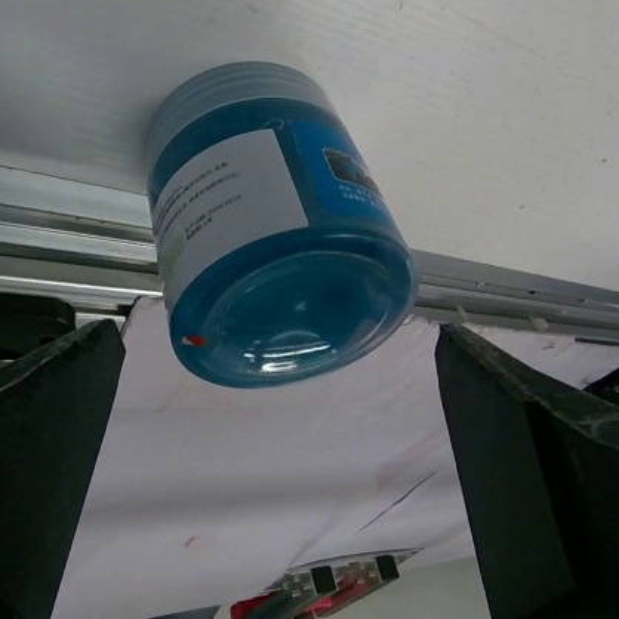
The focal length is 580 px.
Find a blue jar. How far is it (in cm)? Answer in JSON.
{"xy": [271, 242], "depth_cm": 12.6}
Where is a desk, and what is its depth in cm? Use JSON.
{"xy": [530, 42], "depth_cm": 18.8}
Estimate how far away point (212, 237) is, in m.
0.130
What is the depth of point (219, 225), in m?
0.130
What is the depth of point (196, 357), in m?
0.145
